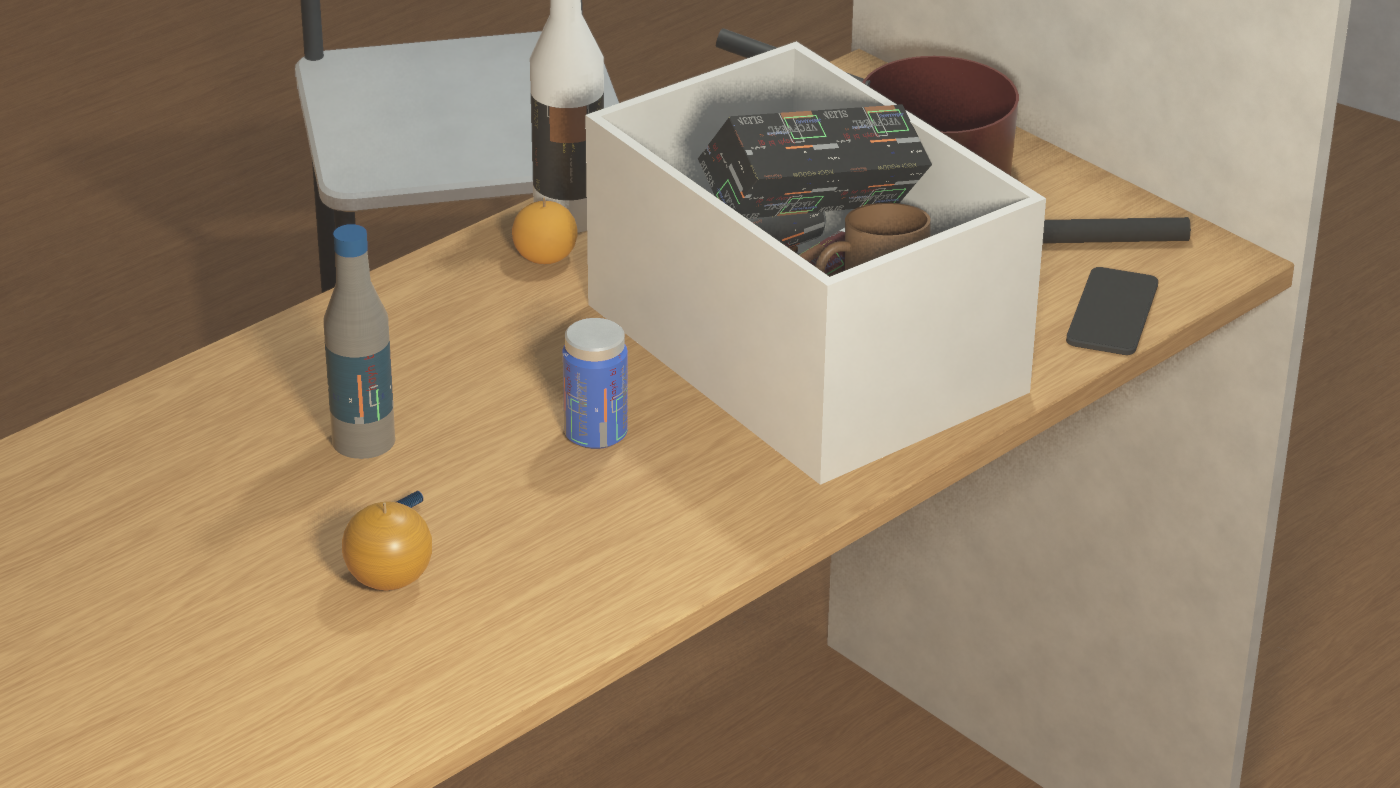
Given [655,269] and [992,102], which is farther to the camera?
[992,102]

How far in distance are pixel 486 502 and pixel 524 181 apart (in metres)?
1.399

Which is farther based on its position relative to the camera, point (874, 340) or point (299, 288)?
point (299, 288)

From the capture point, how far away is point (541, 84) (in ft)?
10.388

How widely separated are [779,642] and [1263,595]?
2.757ft

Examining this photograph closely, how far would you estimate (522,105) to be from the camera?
437.1 centimetres

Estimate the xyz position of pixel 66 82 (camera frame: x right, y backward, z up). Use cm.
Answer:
(-109.6, -536.1, 53.9)

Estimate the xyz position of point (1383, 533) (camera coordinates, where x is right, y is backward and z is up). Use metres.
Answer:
(0.954, -4.326, -0.195)

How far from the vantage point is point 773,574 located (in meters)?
2.799

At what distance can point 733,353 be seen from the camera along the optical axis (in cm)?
294.1

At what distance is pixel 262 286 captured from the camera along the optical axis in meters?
4.828

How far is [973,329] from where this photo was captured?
2.921 m

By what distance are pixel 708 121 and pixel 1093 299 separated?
430mm

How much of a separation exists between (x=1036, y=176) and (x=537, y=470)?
754mm

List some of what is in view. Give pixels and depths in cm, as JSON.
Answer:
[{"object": "bottle", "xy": [358, 354], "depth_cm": 285.4}, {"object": "jar", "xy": [595, 383], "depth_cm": 288.6}]

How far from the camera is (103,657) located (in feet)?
8.780

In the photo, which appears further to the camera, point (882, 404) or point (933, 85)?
point (933, 85)

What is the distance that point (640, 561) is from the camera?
279.4cm
